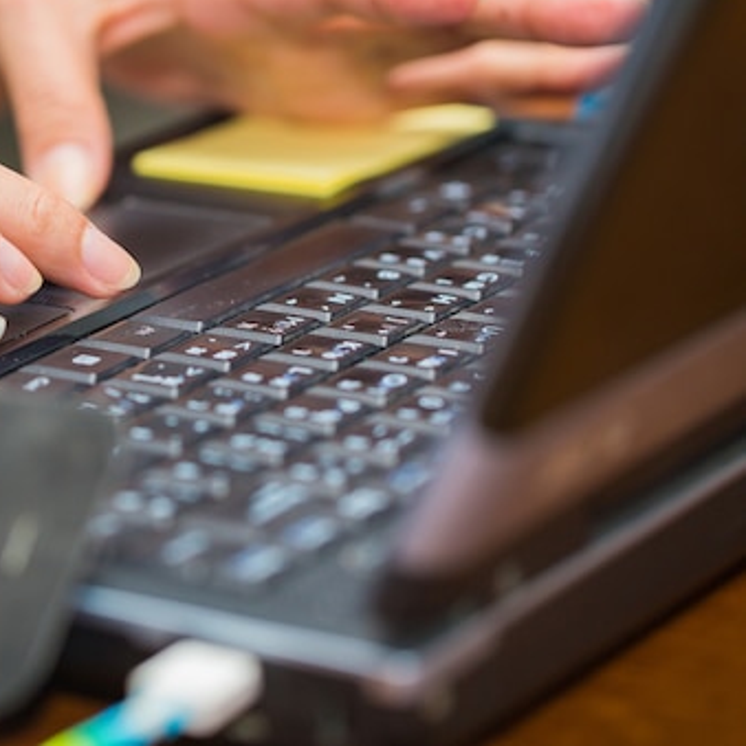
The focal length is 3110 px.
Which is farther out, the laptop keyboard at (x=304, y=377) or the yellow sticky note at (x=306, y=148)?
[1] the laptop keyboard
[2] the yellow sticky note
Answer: 2
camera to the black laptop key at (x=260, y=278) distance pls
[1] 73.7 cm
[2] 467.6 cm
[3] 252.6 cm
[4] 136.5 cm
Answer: 1
